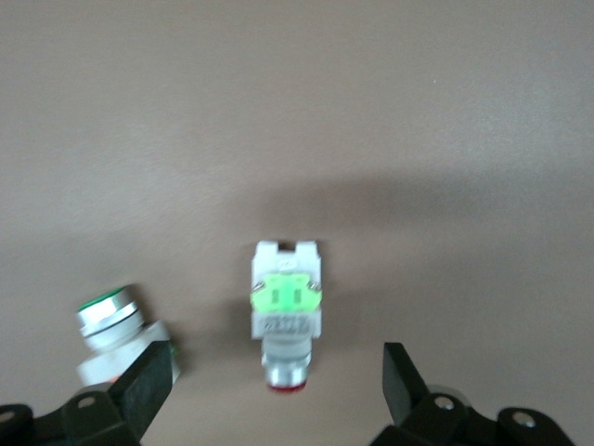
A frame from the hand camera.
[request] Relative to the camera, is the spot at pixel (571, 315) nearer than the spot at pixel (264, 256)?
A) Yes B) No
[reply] B
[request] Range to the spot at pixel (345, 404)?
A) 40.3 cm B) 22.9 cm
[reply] B
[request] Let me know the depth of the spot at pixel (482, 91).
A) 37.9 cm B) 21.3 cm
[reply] B
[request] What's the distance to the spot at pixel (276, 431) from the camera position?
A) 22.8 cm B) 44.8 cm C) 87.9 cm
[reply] A
